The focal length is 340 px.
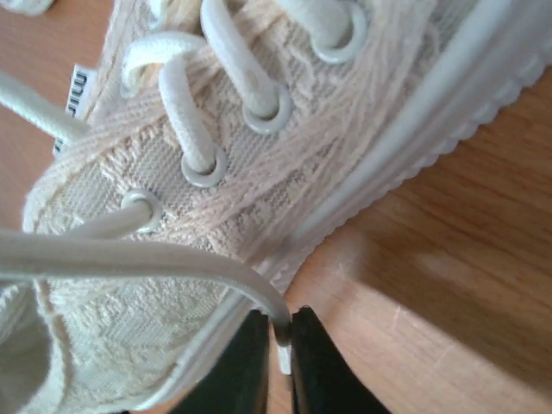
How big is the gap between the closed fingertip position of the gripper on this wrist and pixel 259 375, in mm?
30

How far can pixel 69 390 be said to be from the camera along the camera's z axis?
90 mm

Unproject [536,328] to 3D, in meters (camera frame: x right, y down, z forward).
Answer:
(0.065, 0.030, 0.083)

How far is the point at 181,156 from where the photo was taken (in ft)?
0.203

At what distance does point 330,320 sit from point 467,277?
0.160 ft

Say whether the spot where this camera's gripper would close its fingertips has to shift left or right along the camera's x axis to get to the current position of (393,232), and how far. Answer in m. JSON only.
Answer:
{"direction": "right", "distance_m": 0.034}

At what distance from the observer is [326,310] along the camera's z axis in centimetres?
12.1

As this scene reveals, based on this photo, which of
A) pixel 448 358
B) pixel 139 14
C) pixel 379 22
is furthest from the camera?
pixel 448 358

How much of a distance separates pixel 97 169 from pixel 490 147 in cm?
8.9

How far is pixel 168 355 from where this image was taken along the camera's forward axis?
0.089 meters

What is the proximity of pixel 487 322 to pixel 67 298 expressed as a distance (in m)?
0.104

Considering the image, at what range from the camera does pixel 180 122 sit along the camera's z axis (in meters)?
0.059

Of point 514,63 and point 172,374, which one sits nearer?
point 514,63

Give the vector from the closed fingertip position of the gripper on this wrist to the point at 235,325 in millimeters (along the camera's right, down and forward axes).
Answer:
(-13, 0, 0)

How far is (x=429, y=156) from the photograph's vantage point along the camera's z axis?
0.248ft

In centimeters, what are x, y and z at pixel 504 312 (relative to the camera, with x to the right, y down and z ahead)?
(5.9, 2.8, 8.7)

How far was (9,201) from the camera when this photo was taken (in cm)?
32.7

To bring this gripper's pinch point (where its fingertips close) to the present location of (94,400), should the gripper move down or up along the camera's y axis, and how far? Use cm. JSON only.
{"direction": "down", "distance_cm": 2.2}

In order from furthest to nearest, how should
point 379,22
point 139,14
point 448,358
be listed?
1. point 448,358
2. point 139,14
3. point 379,22

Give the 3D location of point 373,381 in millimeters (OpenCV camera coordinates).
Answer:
(33, 59, 114)

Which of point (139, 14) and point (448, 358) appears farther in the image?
point (448, 358)

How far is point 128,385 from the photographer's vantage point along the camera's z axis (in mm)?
93

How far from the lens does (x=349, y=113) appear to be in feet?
0.175

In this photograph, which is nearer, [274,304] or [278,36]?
[278,36]

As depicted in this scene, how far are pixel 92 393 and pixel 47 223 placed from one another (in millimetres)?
54

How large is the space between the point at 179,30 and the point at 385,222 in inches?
2.95

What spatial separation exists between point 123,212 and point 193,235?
13 millimetres
